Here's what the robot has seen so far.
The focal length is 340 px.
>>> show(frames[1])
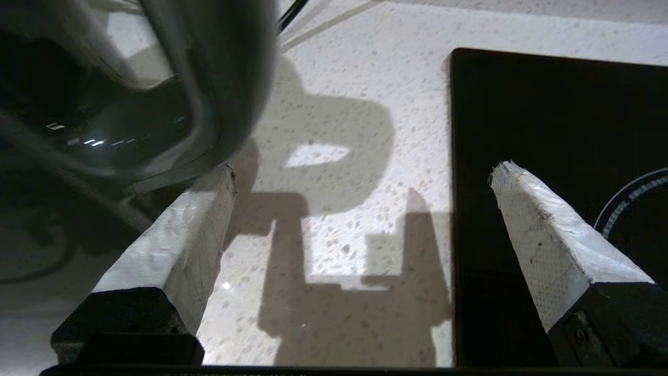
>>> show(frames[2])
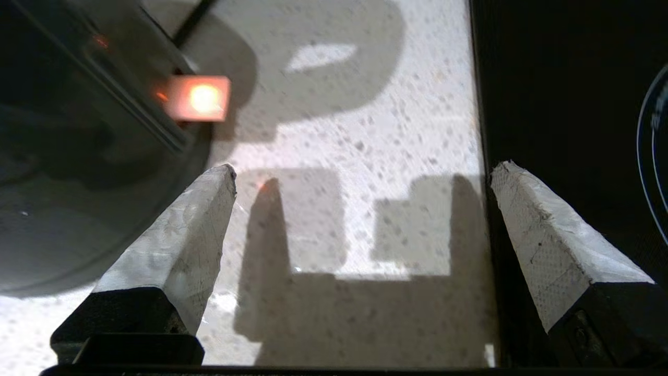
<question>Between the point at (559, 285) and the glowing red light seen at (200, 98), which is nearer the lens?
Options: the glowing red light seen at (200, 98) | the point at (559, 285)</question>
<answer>the point at (559, 285)</answer>
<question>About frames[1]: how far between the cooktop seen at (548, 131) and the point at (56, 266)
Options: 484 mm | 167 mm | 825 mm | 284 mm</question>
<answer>284 mm</answer>
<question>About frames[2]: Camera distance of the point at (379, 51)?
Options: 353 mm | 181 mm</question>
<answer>181 mm</answer>
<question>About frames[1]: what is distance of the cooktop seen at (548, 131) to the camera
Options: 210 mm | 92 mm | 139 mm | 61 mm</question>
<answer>210 mm</answer>
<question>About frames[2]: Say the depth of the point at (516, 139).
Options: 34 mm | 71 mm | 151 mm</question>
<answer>151 mm</answer>
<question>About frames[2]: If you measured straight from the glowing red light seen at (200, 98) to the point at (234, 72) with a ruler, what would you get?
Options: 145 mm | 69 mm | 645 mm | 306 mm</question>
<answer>69 mm</answer>
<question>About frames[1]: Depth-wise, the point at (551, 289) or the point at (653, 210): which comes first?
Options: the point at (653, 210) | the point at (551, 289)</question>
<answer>the point at (551, 289)</answer>
